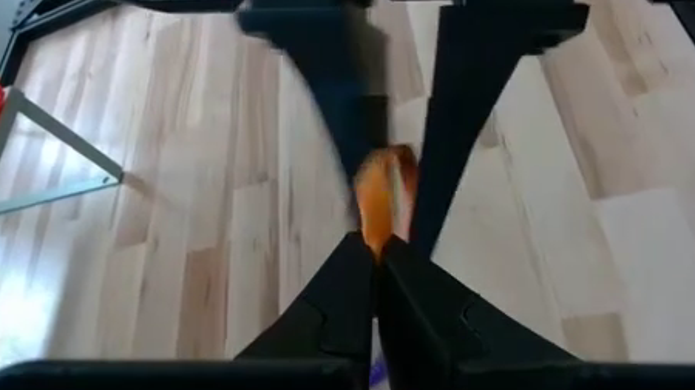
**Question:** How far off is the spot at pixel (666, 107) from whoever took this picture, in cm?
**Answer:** The depth is 33.5 centimeters.

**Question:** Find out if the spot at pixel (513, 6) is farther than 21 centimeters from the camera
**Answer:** no

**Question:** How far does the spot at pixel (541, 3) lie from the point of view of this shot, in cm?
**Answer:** The camera is 10.6 centimeters from the spot at pixel (541, 3).

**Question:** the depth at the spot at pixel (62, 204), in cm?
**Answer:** Somewhere near 50.9 centimeters.

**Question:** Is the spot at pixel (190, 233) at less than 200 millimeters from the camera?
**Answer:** no

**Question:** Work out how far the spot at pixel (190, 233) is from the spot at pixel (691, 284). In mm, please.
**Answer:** ~356 millimeters

